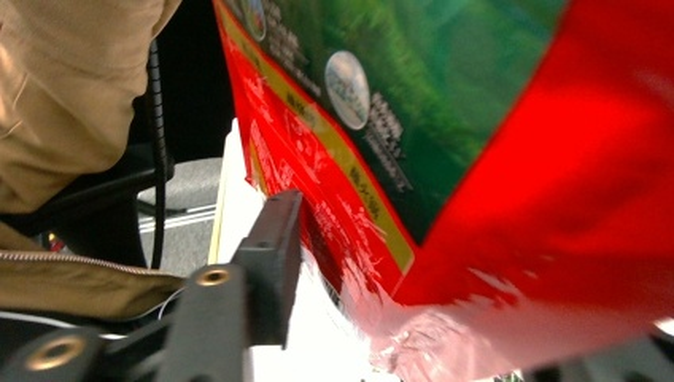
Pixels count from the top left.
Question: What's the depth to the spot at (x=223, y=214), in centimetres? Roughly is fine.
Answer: approximately 33 cm

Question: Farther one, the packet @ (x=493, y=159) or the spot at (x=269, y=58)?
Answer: the spot at (x=269, y=58)

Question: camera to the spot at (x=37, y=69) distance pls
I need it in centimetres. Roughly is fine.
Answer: approximately 27 cm

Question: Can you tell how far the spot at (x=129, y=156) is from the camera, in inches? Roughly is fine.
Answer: approximately 16 in

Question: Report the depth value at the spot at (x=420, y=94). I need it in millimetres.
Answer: approximately 50 mm

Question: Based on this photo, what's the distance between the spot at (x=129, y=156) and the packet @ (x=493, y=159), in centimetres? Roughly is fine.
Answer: approximately 45 cm

